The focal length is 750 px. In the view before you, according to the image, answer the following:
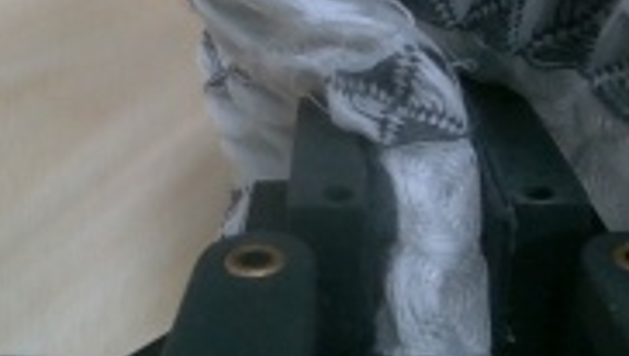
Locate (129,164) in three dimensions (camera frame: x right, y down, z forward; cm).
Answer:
(-4.5, -0.4, 18.4)

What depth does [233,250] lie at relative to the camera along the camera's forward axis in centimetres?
7.5

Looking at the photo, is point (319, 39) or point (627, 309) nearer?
point (627, 309)

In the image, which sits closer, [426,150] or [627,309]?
[627,309]

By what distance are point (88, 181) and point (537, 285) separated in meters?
0.13

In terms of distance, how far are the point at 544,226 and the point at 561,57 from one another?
25mm

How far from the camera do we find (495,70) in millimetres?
96

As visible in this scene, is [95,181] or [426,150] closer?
[426,150]

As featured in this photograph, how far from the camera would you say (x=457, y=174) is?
0.09 metres

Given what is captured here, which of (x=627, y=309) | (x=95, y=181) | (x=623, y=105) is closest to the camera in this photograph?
(x=627, y=309)

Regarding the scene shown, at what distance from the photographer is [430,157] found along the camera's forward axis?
87 mm

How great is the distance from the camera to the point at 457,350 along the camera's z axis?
0.08 metres

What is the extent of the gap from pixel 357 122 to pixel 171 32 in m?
0.13

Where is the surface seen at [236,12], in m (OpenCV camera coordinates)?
(-0.010, -0.022, 0.097)

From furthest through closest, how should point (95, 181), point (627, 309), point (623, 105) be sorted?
point (95, 181)
point (623, 105)
point (627, 309)

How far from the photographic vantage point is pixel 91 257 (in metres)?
0.17

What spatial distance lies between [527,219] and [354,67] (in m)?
0.03

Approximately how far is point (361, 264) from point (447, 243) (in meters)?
0.01

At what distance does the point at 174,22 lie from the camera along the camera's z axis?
21.2 cm

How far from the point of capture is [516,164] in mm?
83

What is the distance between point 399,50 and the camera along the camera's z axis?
8.8 cm

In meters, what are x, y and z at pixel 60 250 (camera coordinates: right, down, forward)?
(-0.055, 0.015, 0.168)
